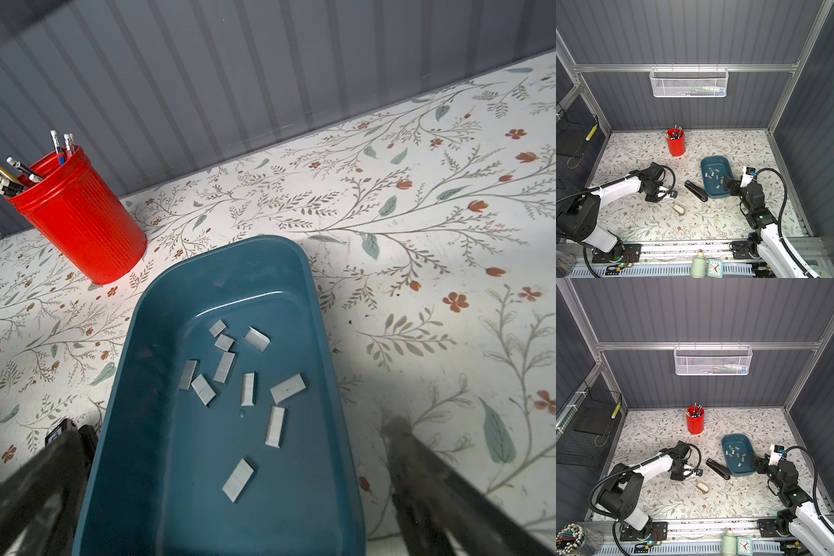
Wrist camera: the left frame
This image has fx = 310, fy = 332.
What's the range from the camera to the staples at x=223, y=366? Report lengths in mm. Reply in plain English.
285 millimeters, roughly.

